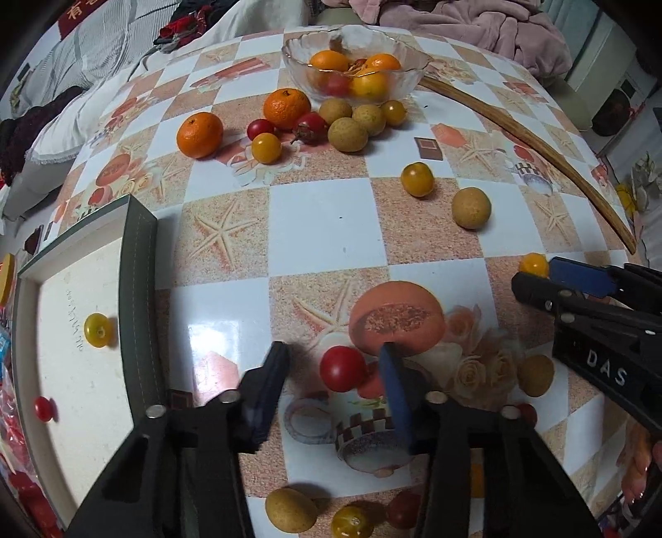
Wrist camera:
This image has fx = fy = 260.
Input: Would turning the camera to the right make the shallow tray seen at (138,289) drift toward the edge of the frame?
A: yes B: no
Output: A
Input: Which way should the camera turn, left or right, for the yellow cherry tomato seen at (533,265) to leave the frame before whatever is at the centre of the current view does?
A: right B: left
Output: B
Input: Looking at a transparency of this image from its reverse side, is the shallow tray seen at (138,289) to the left or right?
A: right B: left
Output: A
Input: Someone behind the camera has a finger on the red cherry tomato seen at (343,368). Should I tell them to slide it right or left to reach the yellow cherry tomato seen at (533,265)?
A: right B: left
Output: A
